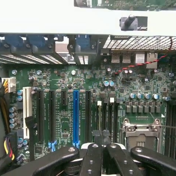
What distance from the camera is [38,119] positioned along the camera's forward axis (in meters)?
0.243

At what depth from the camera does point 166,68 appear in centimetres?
24.8

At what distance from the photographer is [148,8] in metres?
0.225

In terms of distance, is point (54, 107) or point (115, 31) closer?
point (115, 31)

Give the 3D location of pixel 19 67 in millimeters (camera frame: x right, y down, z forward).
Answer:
(-116, -35, 247)

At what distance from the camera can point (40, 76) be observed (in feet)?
0.816

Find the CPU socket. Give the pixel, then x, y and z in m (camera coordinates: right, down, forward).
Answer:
(141,134), at (0.094, 0.082, 0.251)

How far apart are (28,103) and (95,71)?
12.3 cm

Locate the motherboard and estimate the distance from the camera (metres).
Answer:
[62, 121], 0.253 metres

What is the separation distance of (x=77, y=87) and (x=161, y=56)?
0.498 feet

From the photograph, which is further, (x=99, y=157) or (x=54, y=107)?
(x=54, y=107)

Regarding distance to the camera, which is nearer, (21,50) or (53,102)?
(21,50)

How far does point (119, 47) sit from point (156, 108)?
12.4 centimetres

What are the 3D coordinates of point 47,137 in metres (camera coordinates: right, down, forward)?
(-0.072, 0.086, 0.255)

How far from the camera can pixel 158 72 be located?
24.9 cm

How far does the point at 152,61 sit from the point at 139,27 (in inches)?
5.36

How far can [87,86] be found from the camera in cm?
25.0

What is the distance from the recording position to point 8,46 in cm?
13.8

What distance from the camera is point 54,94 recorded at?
247mm
